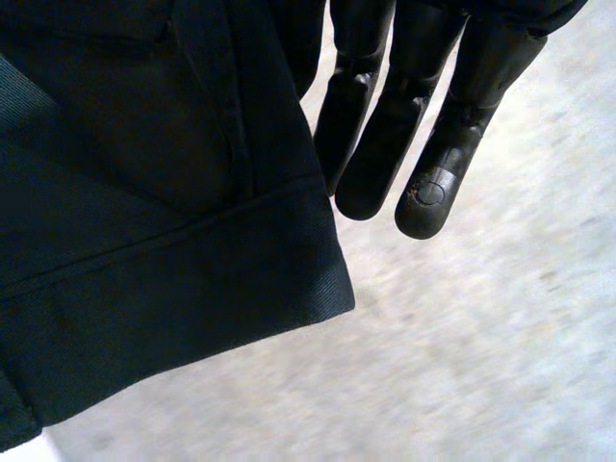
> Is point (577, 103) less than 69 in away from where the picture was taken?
yes
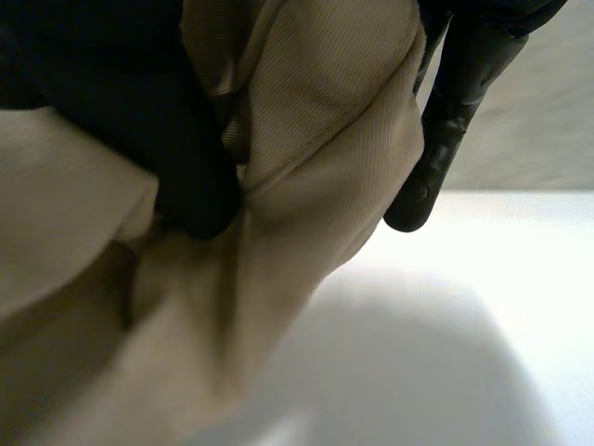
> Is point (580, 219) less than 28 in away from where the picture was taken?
yes
